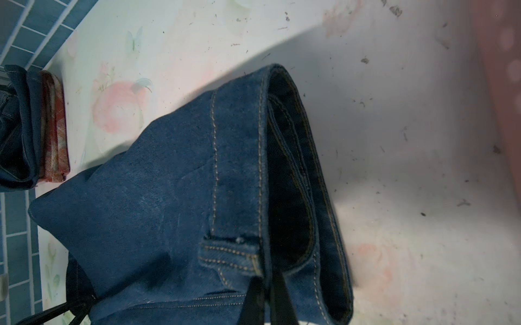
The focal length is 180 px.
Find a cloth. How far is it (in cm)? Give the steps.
Location: (55, 169)
Endpoints: (54, 182), (55, 75)
Apparent size = √((55 - 54)² + (182 - 75)²) = 107 px
Actual size ≈ 21.0 cm
Depth = focal length × actual size / apparent size = 180 × 21.0 / 107 = 35.3 cm
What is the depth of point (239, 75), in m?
0.182
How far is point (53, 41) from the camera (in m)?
0.431
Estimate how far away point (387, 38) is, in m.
0.126
